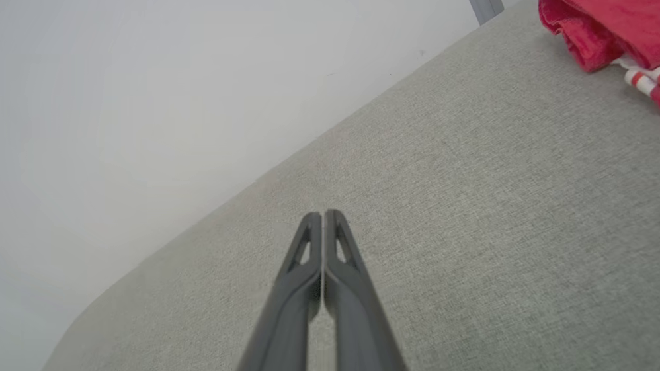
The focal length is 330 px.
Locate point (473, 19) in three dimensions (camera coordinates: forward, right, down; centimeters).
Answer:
(55.1, 24.9, -28.6)

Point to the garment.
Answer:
[654, 26]

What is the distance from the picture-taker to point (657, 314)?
13.3 centimetres

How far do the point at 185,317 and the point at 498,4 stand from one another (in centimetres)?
67.2

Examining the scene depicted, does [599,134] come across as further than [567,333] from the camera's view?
Yes

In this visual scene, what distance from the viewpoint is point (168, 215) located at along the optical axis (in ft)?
1.935

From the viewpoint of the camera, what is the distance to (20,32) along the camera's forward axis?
1.381 feet

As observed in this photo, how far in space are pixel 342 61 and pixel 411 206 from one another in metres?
0.393

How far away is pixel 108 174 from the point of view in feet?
1.789

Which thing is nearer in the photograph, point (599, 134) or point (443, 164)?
point (599, 134)

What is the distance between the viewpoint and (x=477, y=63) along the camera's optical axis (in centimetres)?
33.2

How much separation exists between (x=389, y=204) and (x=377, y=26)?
1.317ft

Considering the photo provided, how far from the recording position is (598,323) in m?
0.144

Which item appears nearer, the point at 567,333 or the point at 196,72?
the point at 567,333

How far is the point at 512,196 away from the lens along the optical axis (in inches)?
7.95

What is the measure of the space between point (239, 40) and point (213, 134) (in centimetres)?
16.4

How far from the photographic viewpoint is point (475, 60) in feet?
1.107

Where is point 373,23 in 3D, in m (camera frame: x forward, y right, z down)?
(0.535, 0.075, -0.273)
